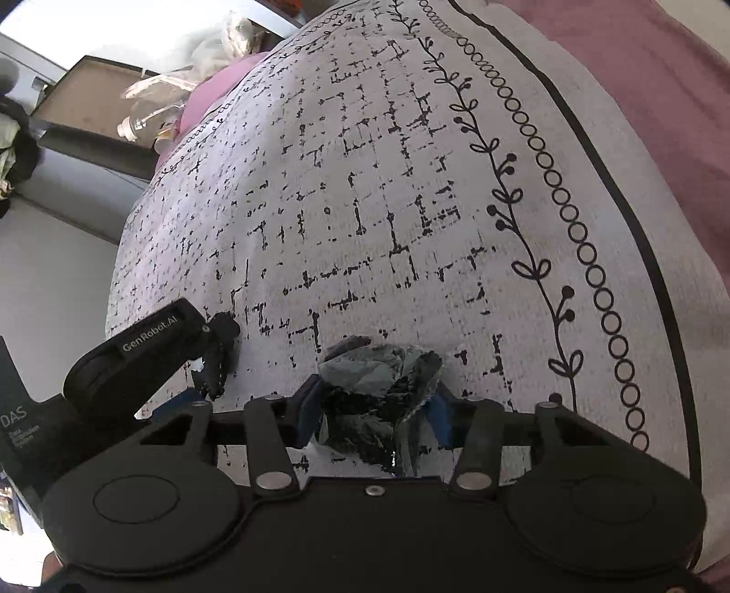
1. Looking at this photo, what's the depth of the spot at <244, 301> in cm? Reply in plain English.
Roughly 23.6 cm.
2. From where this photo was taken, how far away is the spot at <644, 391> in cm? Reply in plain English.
Roughly 10.4 cm from the viewpoint.
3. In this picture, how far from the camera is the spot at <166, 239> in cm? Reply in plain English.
I'd say 40.7 cm.
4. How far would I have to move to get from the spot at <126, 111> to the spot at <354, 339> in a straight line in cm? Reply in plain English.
~95.8 cm
